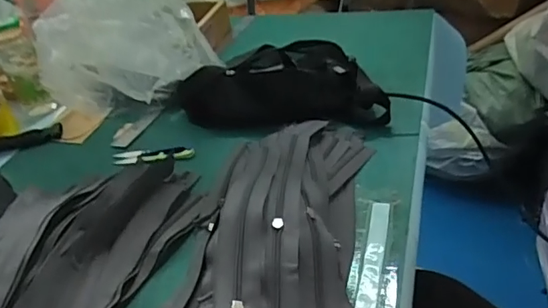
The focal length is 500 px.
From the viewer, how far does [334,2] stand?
79.23 inches

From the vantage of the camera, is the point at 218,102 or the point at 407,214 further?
the point at 218,102

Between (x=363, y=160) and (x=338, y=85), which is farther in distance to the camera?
(x=338, y=85)

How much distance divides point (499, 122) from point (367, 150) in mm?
928

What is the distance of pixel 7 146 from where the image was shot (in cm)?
79.9

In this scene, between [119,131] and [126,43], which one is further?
[119,131]

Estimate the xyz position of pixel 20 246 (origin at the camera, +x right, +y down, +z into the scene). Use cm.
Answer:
(-25.1, 9.2, 50.5)

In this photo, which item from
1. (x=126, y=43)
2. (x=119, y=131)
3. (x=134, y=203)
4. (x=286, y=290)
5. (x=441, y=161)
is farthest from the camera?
(x=441, y=161)

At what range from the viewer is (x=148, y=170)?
659mm

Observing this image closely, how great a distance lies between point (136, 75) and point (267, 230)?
1.186ft

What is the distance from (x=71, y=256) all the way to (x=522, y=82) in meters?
1.324

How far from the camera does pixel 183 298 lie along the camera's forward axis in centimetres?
48.6

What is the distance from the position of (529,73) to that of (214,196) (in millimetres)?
1151

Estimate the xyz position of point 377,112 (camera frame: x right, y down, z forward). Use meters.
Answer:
(0.148, -0.059, 0.713)

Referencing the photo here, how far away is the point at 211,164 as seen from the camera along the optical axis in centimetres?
68.5

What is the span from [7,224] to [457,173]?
52.52 inches

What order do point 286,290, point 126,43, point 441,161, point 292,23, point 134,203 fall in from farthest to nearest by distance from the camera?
point 441,161 → point 292,23 → point 126,43 → point 134,203 → point 286,290

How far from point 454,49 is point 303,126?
0.671 metres

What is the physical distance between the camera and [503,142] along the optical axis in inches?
57.37

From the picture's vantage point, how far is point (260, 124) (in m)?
0.727

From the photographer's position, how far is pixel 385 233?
0.532 metres

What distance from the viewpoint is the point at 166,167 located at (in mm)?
677

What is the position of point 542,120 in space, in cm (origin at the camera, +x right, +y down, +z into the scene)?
(76.9, -9.4, 142.2)
